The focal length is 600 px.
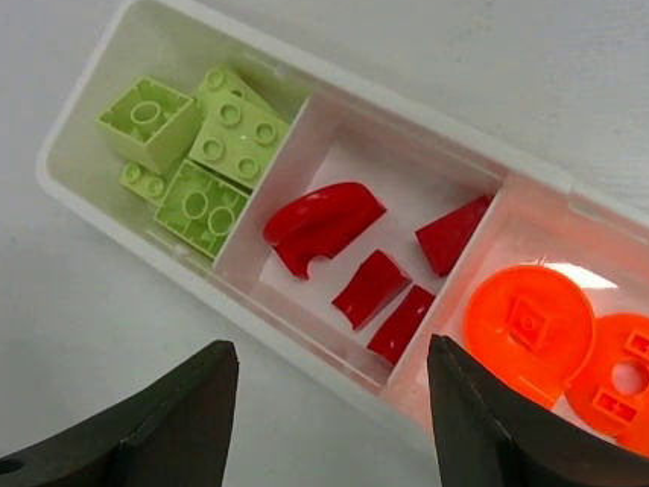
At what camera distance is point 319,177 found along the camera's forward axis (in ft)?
0.91

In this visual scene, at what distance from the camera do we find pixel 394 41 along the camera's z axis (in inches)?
11.10

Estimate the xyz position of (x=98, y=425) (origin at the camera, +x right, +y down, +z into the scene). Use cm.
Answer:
(-3.5, 2.8, 9.2)

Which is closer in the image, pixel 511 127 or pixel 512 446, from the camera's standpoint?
pixel 512 446

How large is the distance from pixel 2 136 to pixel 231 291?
20.7cm

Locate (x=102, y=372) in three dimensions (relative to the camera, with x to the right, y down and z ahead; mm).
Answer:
(-113, 66, 308)

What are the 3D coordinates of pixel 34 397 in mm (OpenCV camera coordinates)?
(-154, 82, 320)

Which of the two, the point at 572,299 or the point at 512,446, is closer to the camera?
the point at 512,446

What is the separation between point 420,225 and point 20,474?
0.672 ft

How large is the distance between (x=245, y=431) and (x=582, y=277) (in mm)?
162

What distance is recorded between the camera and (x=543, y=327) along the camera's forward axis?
21.5 centimetres

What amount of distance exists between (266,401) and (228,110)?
0.13 meters

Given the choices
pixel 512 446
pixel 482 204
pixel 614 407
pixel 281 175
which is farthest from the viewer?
pixel 281 175

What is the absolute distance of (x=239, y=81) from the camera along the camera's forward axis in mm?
278

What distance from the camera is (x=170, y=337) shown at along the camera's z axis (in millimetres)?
297

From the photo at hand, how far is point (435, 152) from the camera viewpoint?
0.23 meters

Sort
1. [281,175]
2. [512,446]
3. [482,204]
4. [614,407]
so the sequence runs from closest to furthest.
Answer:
[512,446]
[614,407]
[482,204]
[281,175]

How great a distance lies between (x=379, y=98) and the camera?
211 millimetres

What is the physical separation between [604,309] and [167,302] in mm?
200

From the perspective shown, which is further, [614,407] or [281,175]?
[281,175]

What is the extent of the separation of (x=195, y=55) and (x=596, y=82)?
17.7cm

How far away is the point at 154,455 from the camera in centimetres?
8.7

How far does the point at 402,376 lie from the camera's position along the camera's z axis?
0.22 meters
